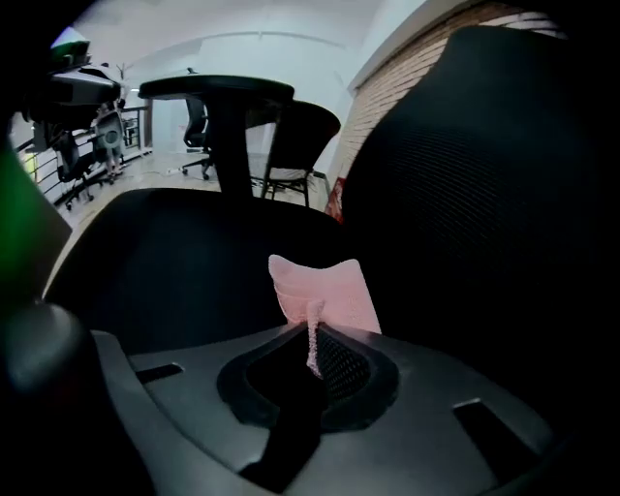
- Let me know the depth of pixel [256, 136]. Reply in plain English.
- The camera is separated from pixel [256, 136] by 424 mm.
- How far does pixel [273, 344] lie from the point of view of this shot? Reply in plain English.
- Relative to the camera, pixel [273, 344] sits at a depth of 75 mm.
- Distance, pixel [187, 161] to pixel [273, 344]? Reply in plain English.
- Measured in 3D, the distance from pixel [187, 161] to pixel [273, 344] is 2784 mm.
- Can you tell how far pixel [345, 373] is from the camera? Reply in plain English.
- From where the picture was taken, pixel [345, 373] is about 75 mm away.
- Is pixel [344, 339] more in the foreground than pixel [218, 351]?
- no
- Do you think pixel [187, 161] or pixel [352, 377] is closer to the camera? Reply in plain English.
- Between pixel [187, 161] and pixel [352, 377], the lens is nearest to pixel [352, 377].
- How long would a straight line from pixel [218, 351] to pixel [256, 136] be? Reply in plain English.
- Straight-line distance, pixel [218, 351] to pixel [256, 136]: 601 mm.
